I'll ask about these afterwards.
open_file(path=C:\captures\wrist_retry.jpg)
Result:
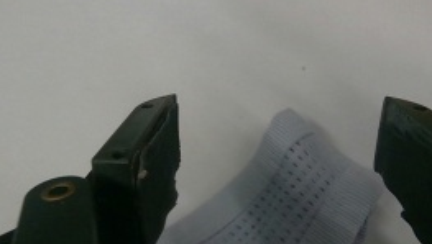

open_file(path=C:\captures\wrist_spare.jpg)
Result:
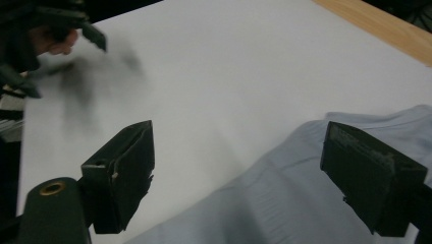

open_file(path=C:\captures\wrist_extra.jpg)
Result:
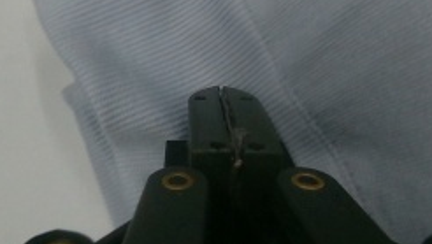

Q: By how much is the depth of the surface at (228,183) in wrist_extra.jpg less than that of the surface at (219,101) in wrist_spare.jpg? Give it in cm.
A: 20.8 centimetres
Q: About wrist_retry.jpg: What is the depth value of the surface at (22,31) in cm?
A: ~21.7 centimetres
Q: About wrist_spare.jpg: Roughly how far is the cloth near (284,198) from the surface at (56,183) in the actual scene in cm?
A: ~17.4 centimetres
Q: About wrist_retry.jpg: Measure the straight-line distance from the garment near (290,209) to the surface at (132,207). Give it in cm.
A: ~7.9 centimetres
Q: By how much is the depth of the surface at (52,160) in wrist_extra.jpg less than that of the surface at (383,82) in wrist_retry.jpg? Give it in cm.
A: 4.0 centimetres
